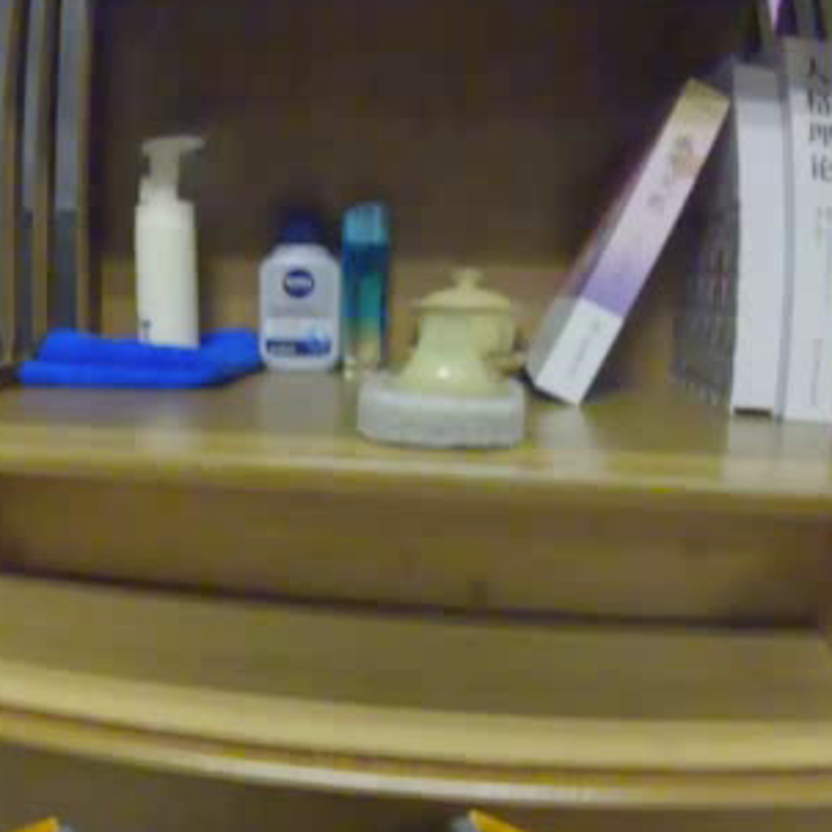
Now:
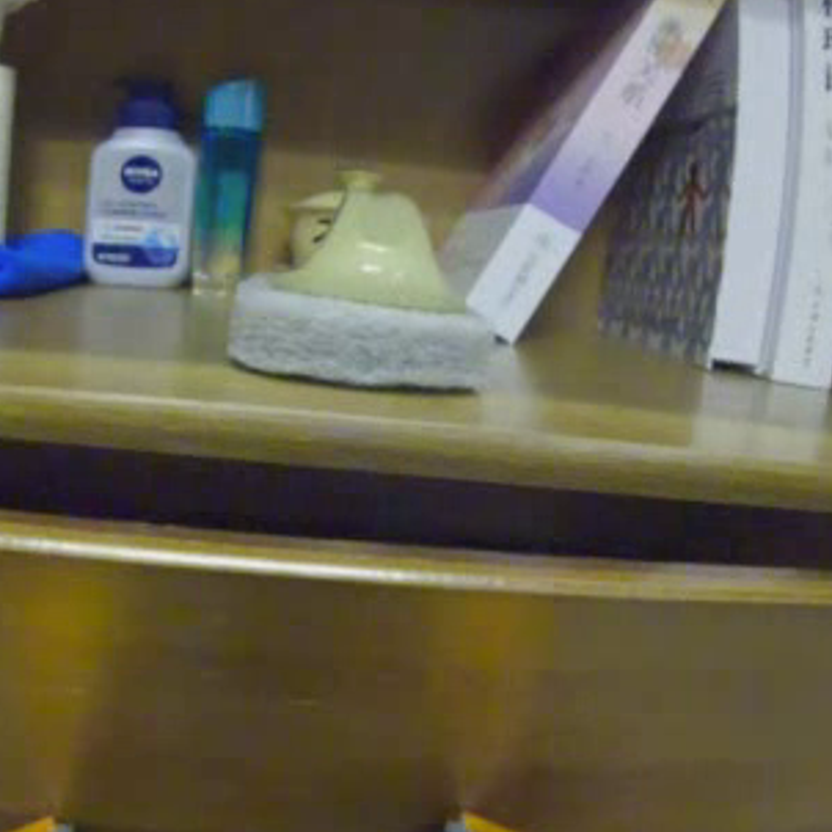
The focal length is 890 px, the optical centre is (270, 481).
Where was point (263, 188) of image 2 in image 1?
[393, 289]
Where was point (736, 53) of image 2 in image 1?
[738, 158]
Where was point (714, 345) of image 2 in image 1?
[736, 396]
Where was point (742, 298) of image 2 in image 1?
[756, 357]
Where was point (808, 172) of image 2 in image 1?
[802, 249]
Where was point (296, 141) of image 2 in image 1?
[416, 248]
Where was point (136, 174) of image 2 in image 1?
[294, 283]
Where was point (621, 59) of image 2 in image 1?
[646, 172]
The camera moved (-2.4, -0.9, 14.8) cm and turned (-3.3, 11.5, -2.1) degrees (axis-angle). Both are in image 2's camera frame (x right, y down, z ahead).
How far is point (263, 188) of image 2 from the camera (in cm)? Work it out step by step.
Same point in image 1: (393, 289)
Lens distortion: too large to triangulate
Depth by eye ~ 50.6 cm
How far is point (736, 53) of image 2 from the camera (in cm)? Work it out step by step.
Same point in image 1: (738, 158)
Lens distortion: too large to triangulate
Depth by eye ~ 31.8 cm
